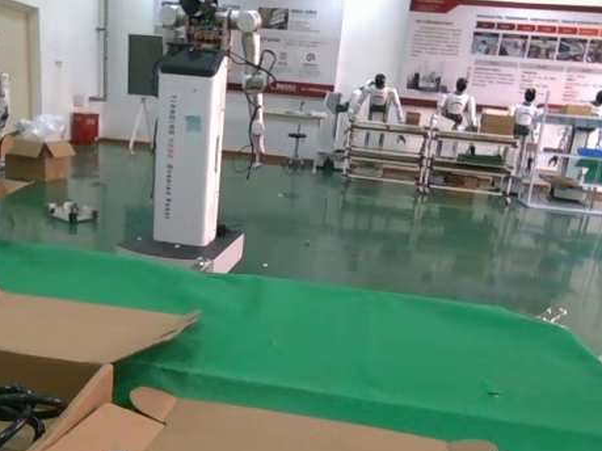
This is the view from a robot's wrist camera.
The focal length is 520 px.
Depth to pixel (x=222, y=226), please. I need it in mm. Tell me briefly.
From the viewpoint of this photo, pixel (x=222, y=226) is 3001 millimetres away.
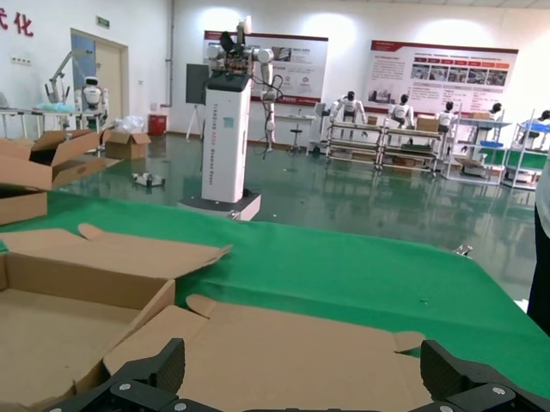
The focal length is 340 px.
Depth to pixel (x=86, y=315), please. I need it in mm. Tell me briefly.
From the viewpoint of this photo, pixel (x=86, y=315) is 418 millimetres away.
